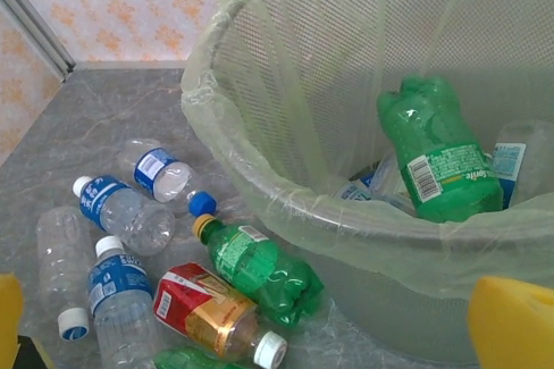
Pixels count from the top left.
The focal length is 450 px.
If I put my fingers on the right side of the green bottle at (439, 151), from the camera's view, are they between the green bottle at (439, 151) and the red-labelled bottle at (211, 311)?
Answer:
no
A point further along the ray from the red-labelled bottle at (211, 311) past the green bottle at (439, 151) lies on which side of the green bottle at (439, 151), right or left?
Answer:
right
